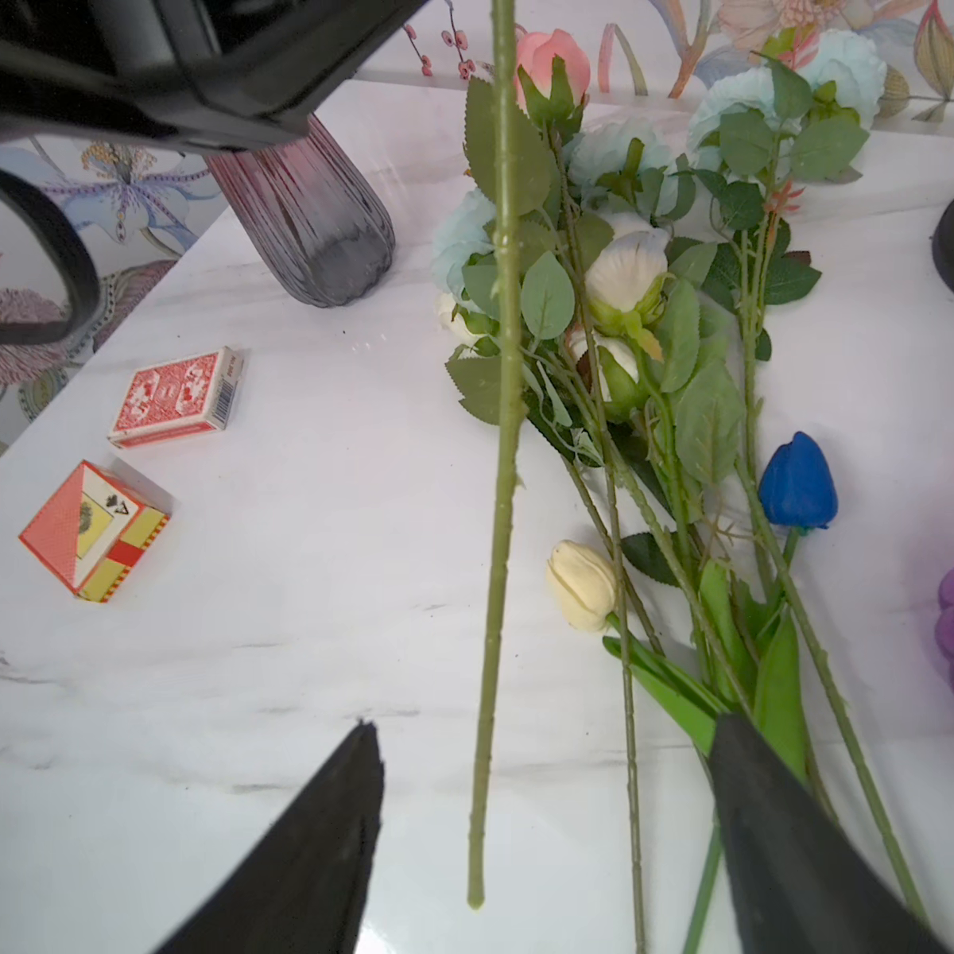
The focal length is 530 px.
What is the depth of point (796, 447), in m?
0.257
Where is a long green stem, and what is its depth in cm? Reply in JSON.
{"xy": [761, 521], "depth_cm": 26.3}
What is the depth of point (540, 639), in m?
0.284
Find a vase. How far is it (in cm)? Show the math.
Position in the image: (316, 220)
Edge pixels: (254, 245), (362, 176)
Size in pixels = sqrt((362 - 254)**2 + (245 - 176)**2) = 128 px
Physical size ~ 9.3 cm
Distance from the camera = focal length * physical size / size in pixels = 530 * 9.3 / 128 = 38.5 cm
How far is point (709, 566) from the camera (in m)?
0.244
